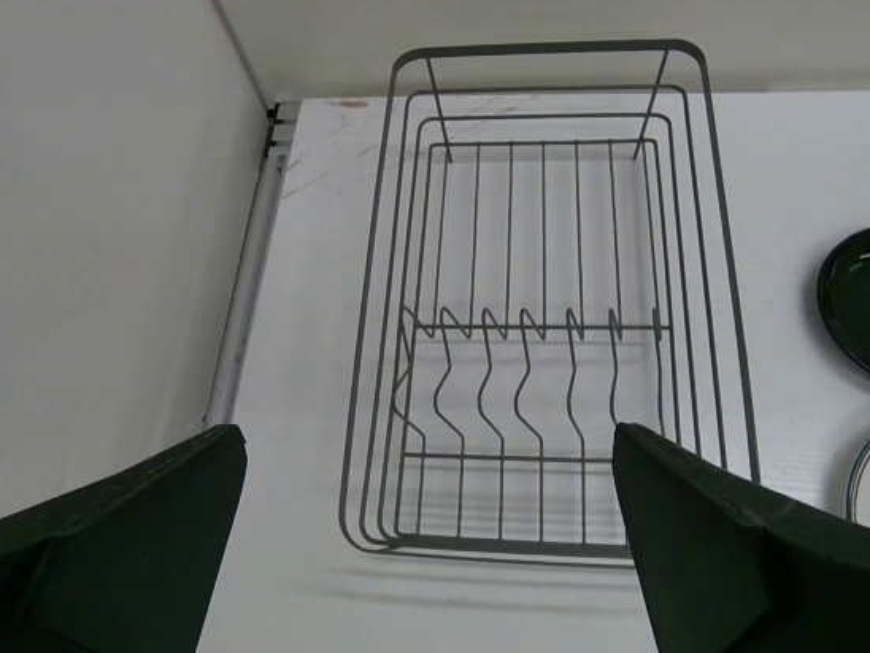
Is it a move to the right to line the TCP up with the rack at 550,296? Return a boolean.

true

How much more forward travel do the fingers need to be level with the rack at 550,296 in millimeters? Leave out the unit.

305

